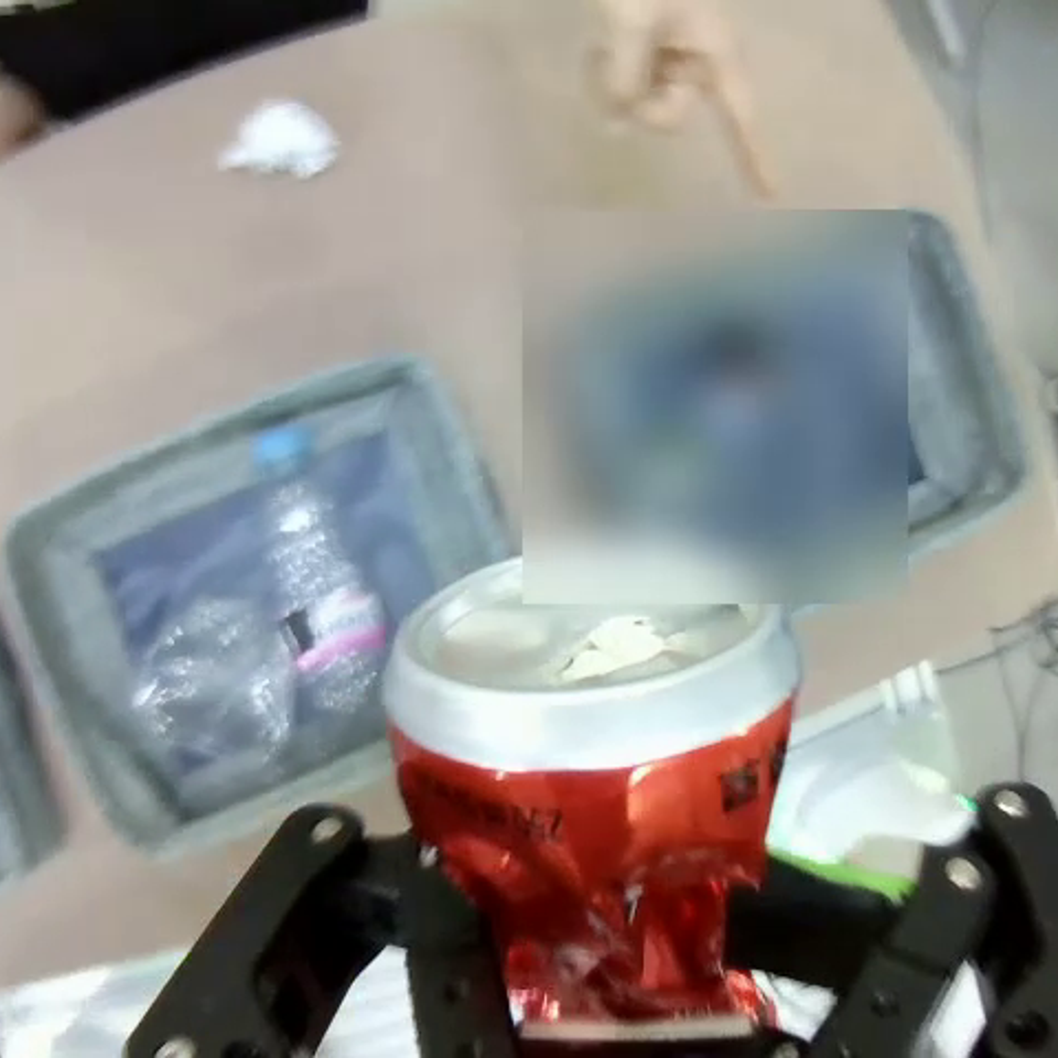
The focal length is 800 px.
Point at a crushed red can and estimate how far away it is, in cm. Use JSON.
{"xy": [587, 750], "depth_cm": 9.1}
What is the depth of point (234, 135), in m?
0.474
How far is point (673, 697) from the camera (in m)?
0.094
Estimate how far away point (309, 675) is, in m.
0.449
